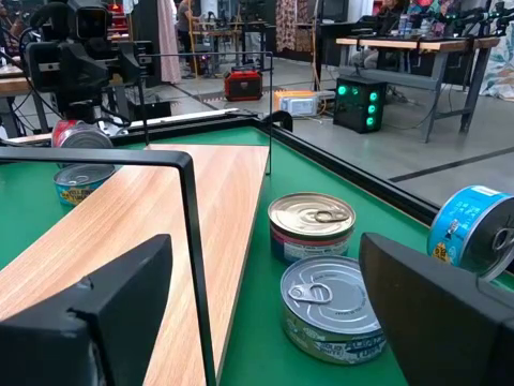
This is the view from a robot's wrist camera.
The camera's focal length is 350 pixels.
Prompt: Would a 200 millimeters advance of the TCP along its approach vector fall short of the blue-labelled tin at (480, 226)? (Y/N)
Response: N

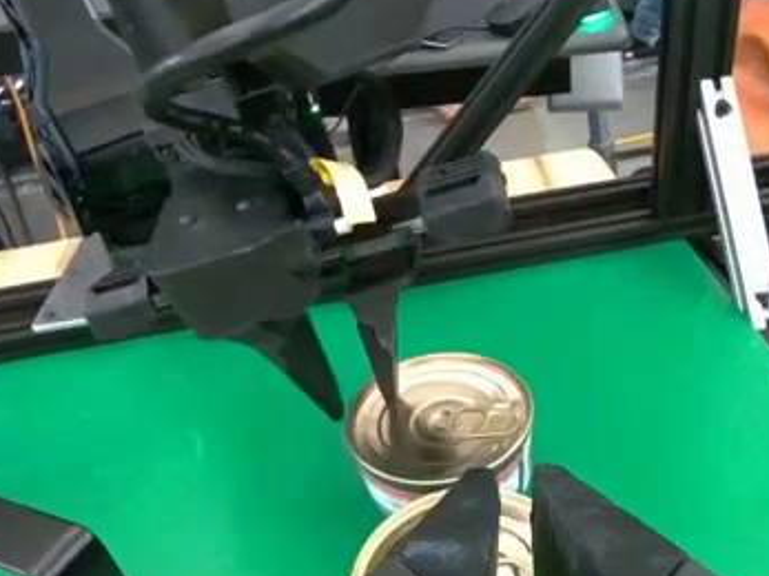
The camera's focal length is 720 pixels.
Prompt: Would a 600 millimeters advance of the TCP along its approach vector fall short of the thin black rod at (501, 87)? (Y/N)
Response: N

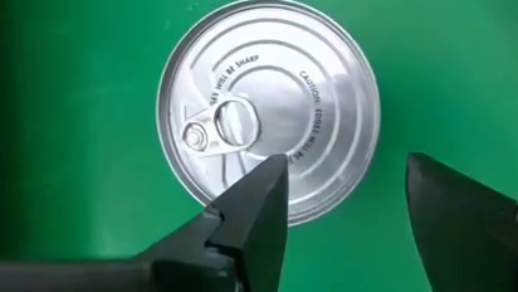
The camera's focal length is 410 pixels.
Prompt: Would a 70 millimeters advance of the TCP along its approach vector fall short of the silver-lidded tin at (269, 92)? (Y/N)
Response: N

